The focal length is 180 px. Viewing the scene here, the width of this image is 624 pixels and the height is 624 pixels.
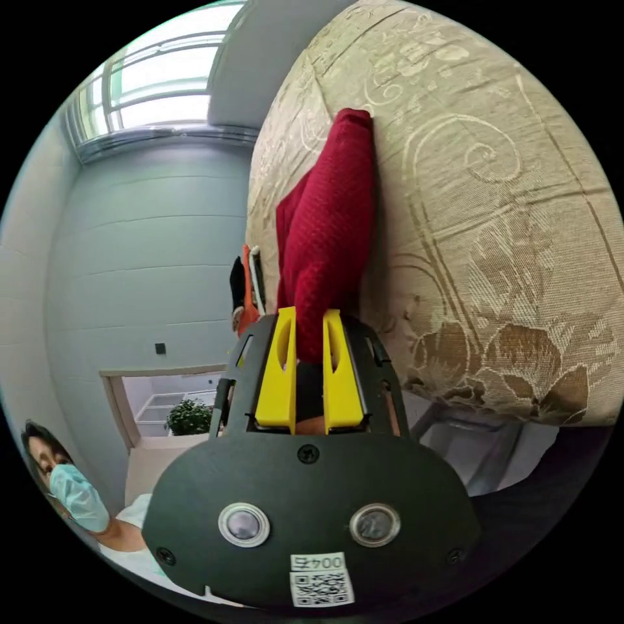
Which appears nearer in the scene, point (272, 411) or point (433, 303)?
point (272, 411)

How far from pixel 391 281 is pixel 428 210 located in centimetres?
9.4

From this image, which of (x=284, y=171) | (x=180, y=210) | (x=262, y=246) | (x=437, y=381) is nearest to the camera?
(x=437, y=381)

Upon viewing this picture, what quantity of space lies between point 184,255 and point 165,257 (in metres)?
0.194

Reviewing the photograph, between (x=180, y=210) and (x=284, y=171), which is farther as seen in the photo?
(x=180, y=210)

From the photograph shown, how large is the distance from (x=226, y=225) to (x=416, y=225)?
1.950 meters

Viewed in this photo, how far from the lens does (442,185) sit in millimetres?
127

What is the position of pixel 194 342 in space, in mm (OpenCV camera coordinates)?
(-1118, 234, 1488)

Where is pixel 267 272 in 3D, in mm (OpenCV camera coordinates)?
(-188, -186, 715)

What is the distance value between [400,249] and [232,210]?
6.648 ft

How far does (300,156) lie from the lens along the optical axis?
39.8cm

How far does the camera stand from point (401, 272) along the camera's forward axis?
19.1 cm

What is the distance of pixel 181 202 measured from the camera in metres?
1.360

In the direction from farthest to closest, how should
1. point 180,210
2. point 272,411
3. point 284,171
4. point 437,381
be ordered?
point 180,210 → point 284,171 → point 437,381 → point 272,411

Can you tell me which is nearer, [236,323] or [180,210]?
[236,323]

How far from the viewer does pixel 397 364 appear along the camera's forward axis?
0.674 feet

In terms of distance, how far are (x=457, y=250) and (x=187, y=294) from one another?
1.865 metres

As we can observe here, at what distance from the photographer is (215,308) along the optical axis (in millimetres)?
1581

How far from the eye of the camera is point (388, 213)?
0.633 ft

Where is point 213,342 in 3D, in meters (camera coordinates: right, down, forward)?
(-0.955, 0.243, 1.574)

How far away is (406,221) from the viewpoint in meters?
0.175

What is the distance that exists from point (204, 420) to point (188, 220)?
2.525m

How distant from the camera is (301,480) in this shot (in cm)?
3.8
